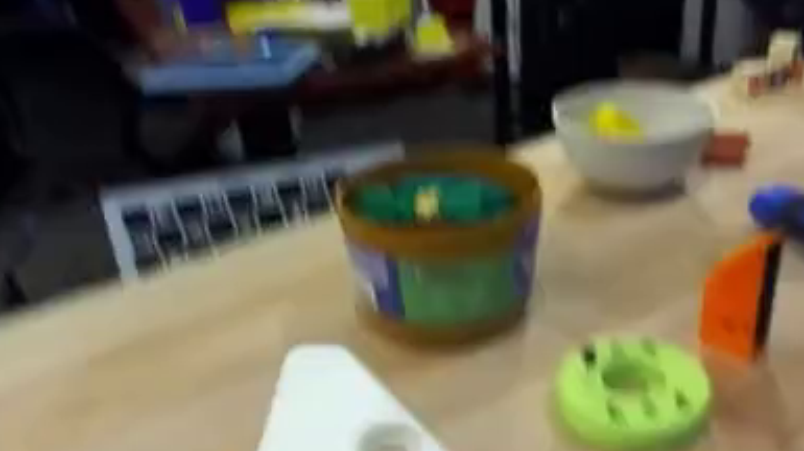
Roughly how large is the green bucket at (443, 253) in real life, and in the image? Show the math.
True span ≈ 12.5 cm
Opposite edges: (354, 272), (539, 220)
Span in pixels = √((539 − 354)² + (272 − 220)²) = 192 px
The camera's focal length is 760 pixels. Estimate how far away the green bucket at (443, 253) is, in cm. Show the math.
Distance from the camera = focal length × true span ÷ span in pixels = 760 × 12.5 ÷ 192 = 49.5 cm
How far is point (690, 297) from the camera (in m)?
0.553
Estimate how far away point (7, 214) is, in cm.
295.3
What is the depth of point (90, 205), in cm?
299.0
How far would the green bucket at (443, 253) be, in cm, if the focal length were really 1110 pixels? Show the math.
Distance from the camera = focal length × true span ÷ span in pixels = 1110 × 12.5 ÷ 192 = 72.3 cm
